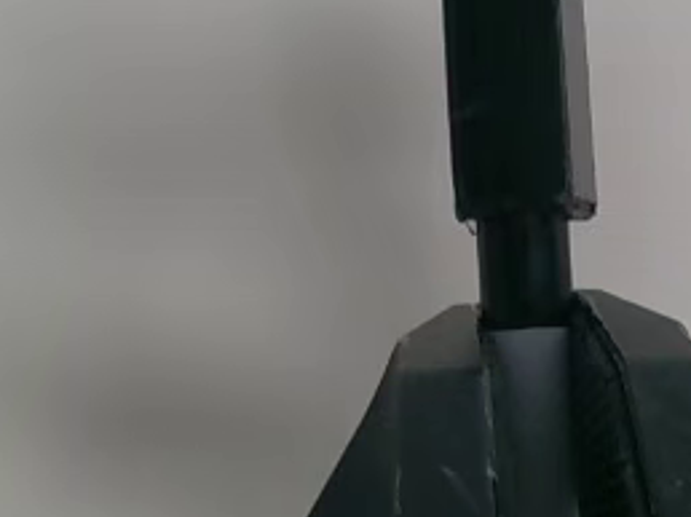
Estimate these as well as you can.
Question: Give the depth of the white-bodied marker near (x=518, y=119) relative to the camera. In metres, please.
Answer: 0.094 metres

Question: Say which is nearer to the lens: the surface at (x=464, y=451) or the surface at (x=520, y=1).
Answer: The surface at (x=464, y=451)

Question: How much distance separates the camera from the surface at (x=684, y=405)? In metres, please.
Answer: 0.072 metres

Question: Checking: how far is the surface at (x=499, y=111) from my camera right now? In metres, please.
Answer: 0.094 metres

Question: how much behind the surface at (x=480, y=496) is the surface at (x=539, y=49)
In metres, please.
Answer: 0.028 metres

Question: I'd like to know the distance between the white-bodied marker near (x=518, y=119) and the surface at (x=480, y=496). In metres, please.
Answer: 0.040 metres

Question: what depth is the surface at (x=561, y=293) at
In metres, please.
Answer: 0.093 metres

